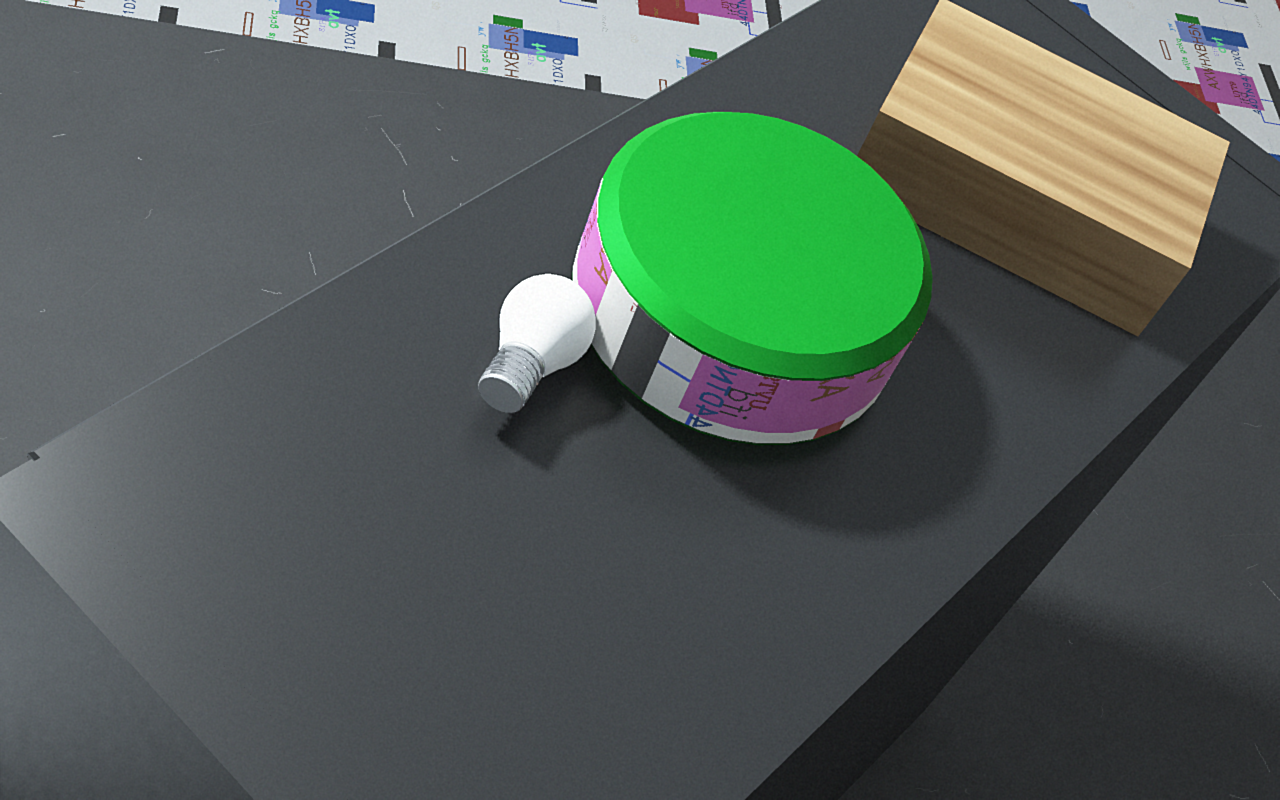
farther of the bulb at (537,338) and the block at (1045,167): the block
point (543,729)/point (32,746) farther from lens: point (32,746)
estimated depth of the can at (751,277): 16 inches
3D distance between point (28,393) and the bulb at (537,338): 17 inches
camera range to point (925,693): 26 inches
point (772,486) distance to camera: 16 inches
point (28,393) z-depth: 30 inches
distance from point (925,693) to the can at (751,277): 12 inches
